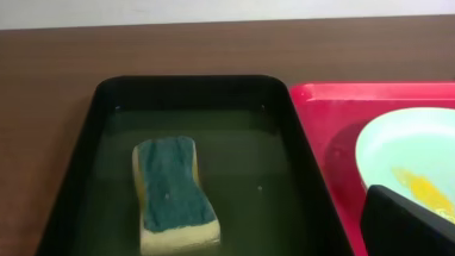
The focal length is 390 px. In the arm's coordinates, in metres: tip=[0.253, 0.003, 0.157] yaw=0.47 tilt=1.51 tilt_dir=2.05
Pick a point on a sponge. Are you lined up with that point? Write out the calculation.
Sponge: pixel (179, 220)
Going straight down, the gripper lands: below the picture
Gap right in the picture ≈ 0.001 m
Gap up in the picture ≈ 0.108 m
Picture right, in the arm's axes = (cos(yaw), sin(yaw)) = (cos(0.47), sin(0.47)) = (0.892, 0.453)
Picture up, in the arm's axes = (-sin(yaw), cos(yaw)) = (-0.453, 0.892)
Move = gap right × picture right + gap up × picture up = 0.001 × (0.892, 0.453) + 0.108 × (-0.453, 0.892) = (-0.048, 0.097) m
Goal = tip + move = (0.253, 0.003) + (-0.048, 0.097) = (0.205, 0.100) m
Length of the move = √((-0.048)² + 0.097²) = 0.108 m
Lined up (within 0.02 m)? 0.108 ≥ 0.02, so no
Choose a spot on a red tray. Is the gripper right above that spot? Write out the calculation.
Red tray: pixel (337, 106)
Going straight down, the gripper lands: below the picture
Gap right in the picture ≈ 0.171 m
Gap up in the picture ≈ 0.275 m
Picture right, in the arm's axes = (cos(yaw), sin(yaw)) = (cos(0.47), sin(0.47)) = (0.892, 0.453)
Picture up, in the arm's axes = (-sin(yaw), cos(yaw)) = (-0.453, 0.892)
Move = gap right × picture right + gap up × picture up = 0.171 × (0.892, 0.453) + 0.275 × (-0.453, 0.892) = (0.028, 0.323) m
Goal = tip + move = (0.253, 0.003) + (0.028, 0.323) = (0.281, 0.326) m
Length of the move = √(0.028² + 0.323²) = 0.324 m
Lined up (within 0.02 m)? 0.324 ≥ 0.02, so no
